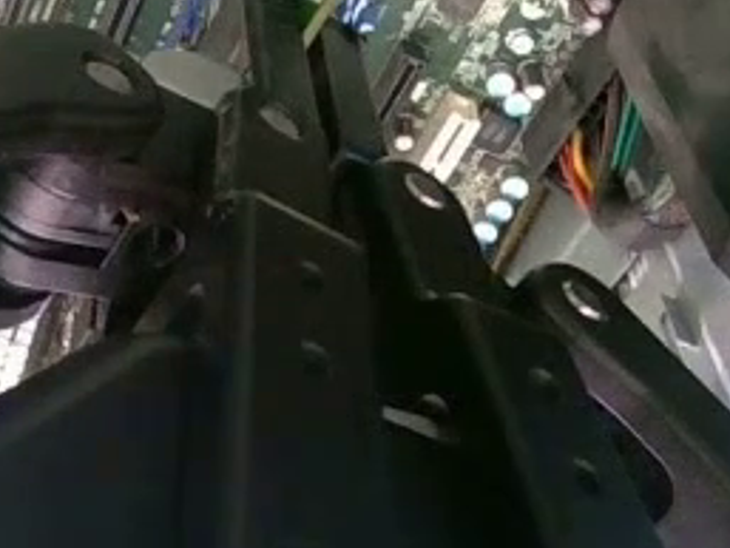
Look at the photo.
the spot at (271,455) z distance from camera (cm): 7
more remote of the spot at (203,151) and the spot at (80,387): spot at (203,151)
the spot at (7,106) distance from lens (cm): 10
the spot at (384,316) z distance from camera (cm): 11
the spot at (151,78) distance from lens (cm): 12
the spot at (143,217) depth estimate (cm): 11
